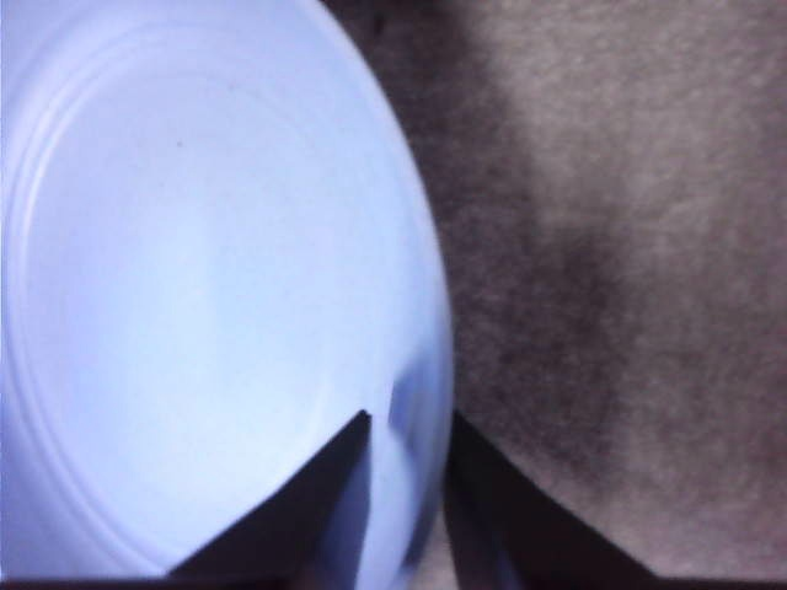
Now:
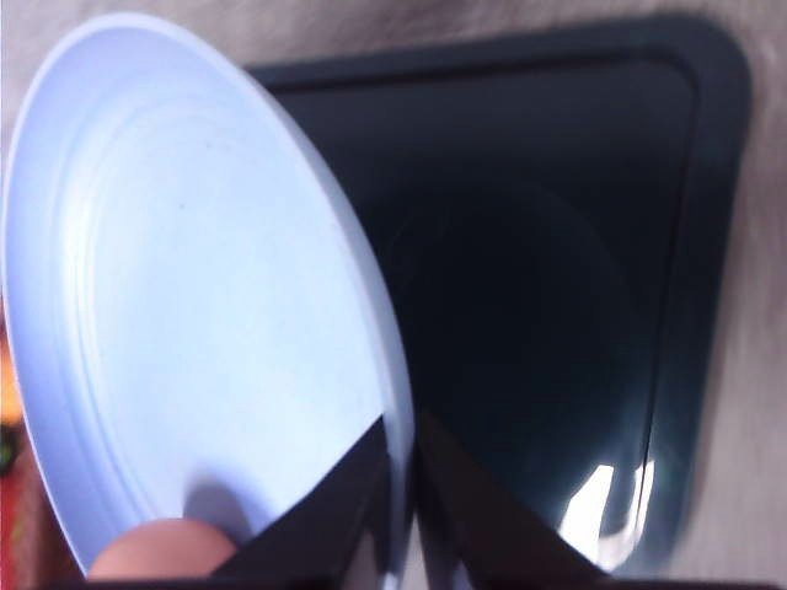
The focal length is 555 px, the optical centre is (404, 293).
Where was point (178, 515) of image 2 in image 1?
out of view
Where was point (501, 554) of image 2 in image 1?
on the gripper
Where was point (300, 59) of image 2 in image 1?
out of view
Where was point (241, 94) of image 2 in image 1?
moved
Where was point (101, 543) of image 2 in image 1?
out of view
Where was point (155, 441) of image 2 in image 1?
out of view
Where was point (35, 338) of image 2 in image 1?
out of view
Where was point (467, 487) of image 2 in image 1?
on the gripper
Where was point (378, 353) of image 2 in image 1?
moved
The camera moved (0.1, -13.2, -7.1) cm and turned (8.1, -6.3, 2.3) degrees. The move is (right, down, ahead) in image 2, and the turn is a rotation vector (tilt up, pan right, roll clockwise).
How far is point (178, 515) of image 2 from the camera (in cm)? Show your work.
Same point in image 1: out of view, so can't triangulate
Depth ≈ 19.5 cm
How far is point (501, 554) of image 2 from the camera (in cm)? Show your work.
Same point in image 1: it moves with the camera, so can't triangulate
Depth ≈ 7.0 cm
